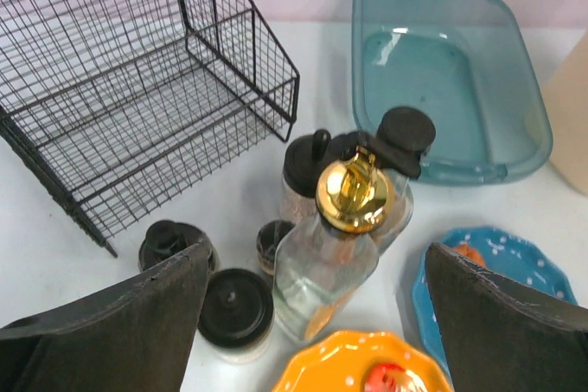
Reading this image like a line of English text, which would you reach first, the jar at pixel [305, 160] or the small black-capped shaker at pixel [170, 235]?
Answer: the small black-capped shaker
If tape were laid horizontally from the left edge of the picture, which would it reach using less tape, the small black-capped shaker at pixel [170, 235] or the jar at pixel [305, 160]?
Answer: the small black-capped shaker
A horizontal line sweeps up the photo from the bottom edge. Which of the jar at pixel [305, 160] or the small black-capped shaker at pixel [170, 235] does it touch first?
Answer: the small black-capped shaker
